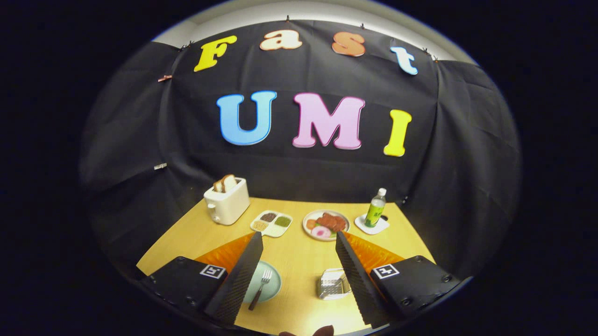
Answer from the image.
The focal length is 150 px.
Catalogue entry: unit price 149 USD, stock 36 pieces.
Prompt: What depth does the camera see the point at (207, 93) at, in centimeters? No need to be exact. Number only.
Response: 62

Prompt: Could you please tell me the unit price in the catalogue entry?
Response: 149 USD

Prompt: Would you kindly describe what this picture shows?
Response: A wide-angle view past two gripper fingers shows a wooden table set with a toaster, dishes of food, a fork on a plate and a bottle, in front of a black curtain with colourful letters.

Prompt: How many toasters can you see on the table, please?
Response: One

Prompt: Need the farther of the green bottle near (376, 208) and the pale green plate near (272, 283) from the camera.
Response: green bottle

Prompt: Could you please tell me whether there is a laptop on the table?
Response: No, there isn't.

